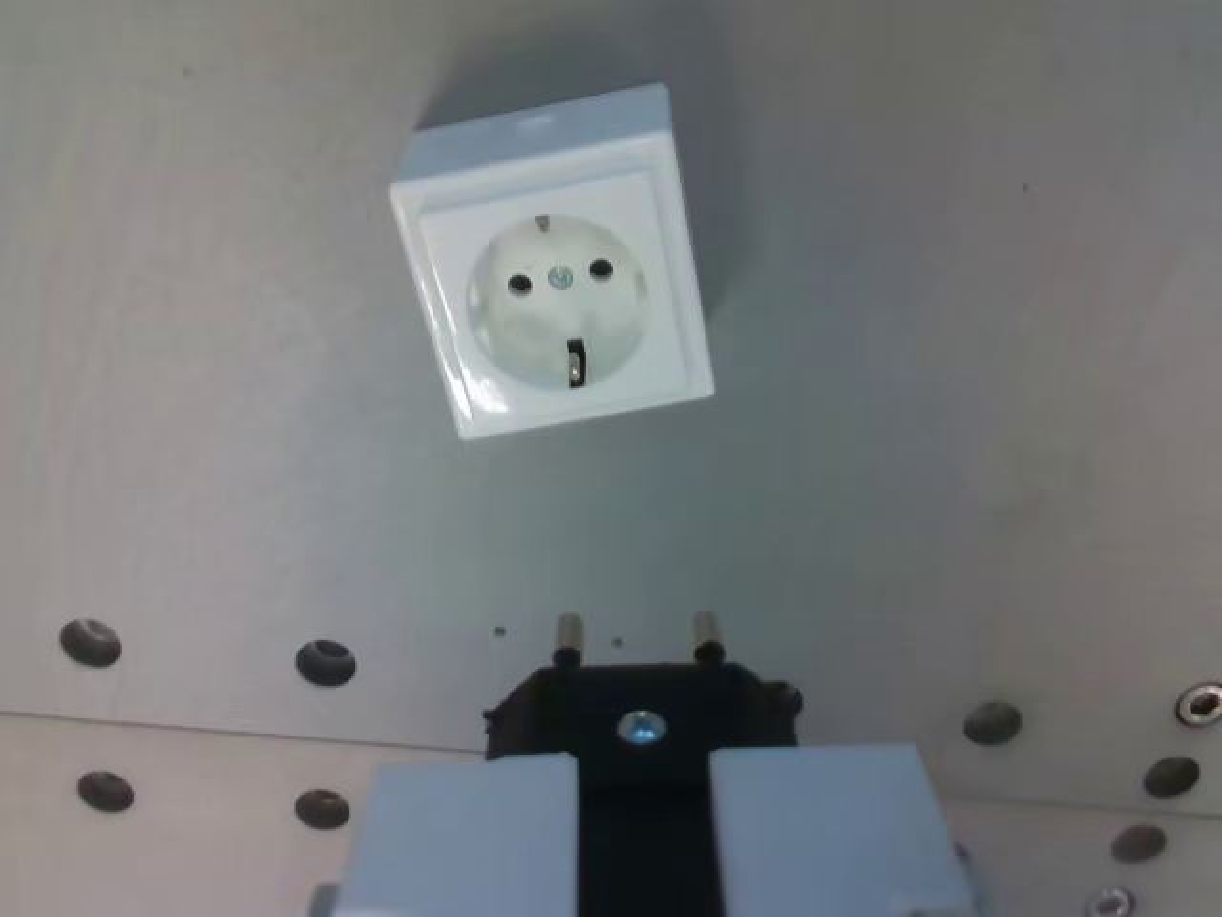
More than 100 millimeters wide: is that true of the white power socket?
No.
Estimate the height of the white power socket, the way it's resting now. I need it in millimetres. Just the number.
51
